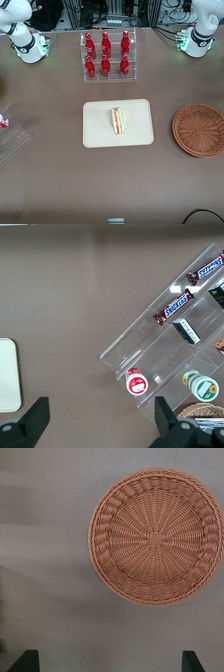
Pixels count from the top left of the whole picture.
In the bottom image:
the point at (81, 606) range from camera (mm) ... 624
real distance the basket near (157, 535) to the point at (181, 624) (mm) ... 238
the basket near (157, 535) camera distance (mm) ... 552
